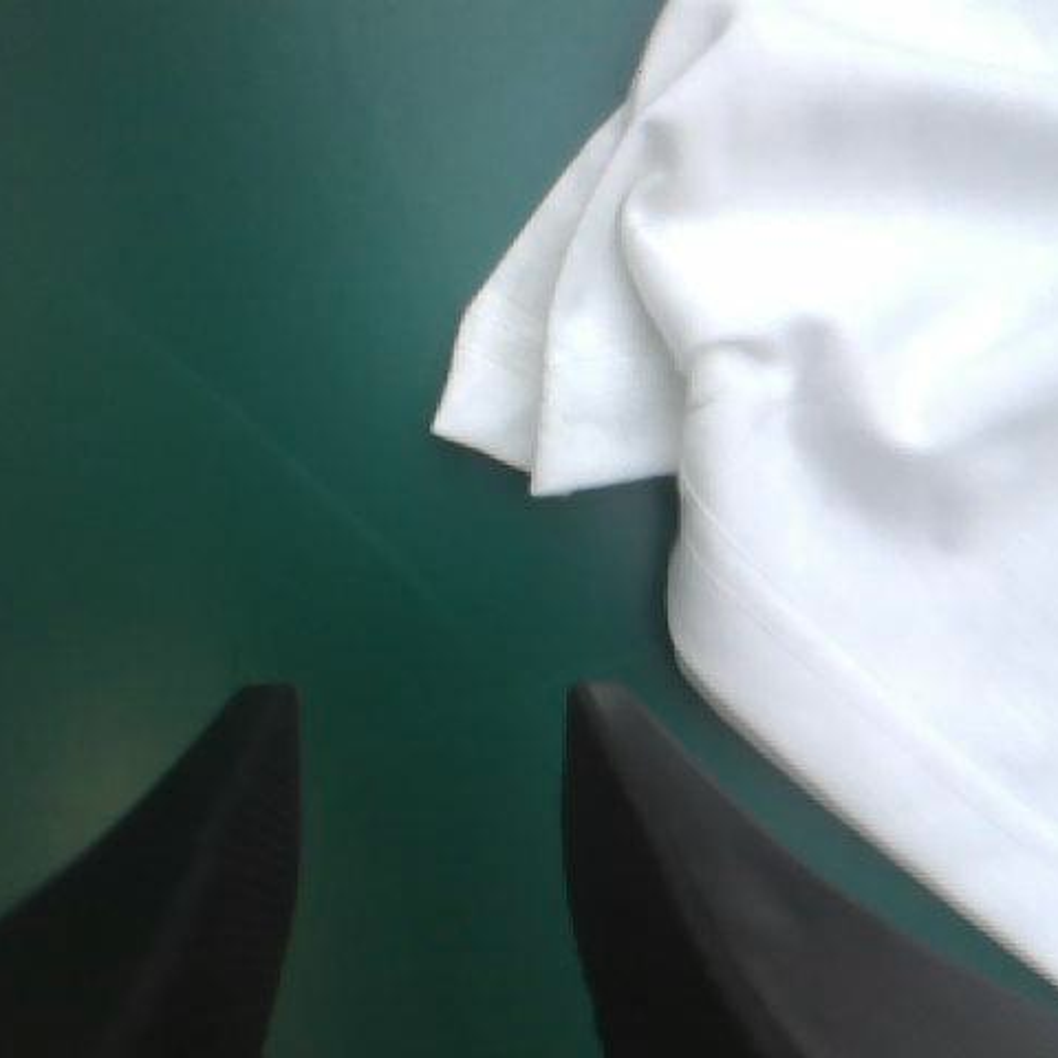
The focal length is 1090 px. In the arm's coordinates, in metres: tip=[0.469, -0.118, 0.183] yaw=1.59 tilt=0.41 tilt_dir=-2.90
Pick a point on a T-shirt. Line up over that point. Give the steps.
T-shirt: pixel (880, 329)
Where the gripper would land: (482, 651)
Error right in the image ≈ 0.076 m
Error up in the image ≈ 0.060 m
Image right, in the arm's axes = (cos(yaw), sin(yaw)) = (cos(1.59), sin(1.59)) = (-0.019, 1.000)
Image up, in the arm's axes = (-sin(yaw), cos(yaw)) = (-1.000, -0.019)
Move = error right × image right + error up × image up = 0.076 × (-0.019, 1.000) + 0.060 × (-1.000, -0.019) = (-0.061, 0.075) m
New position = tip + move = (0.469, -0.118) + (-0.061, 0.075) = (0.408, -0.043) m
Distance to move = √((-0.061)² + 0.075²) = 0.097 m
Lined up before the move (within 0.02 m)? 0.097 ≥ 0.02, so no
